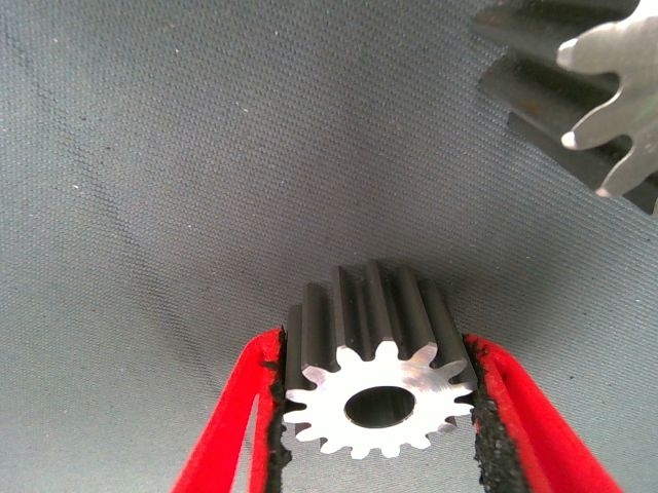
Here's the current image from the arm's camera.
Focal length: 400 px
the smaller gear at x=376, y=396 z-depth - 3.6 inches
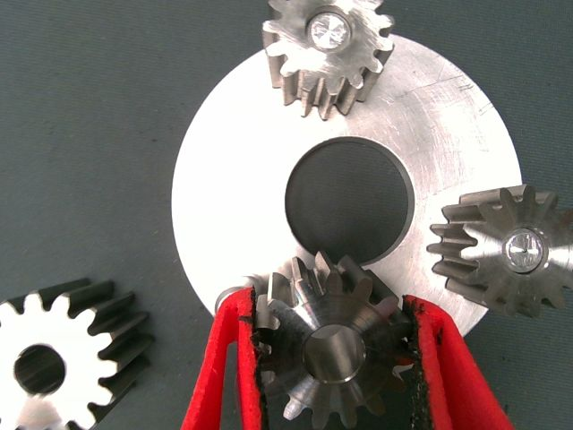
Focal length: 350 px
the larger gear at x=53, y=358 z-depth - 4.6 inches
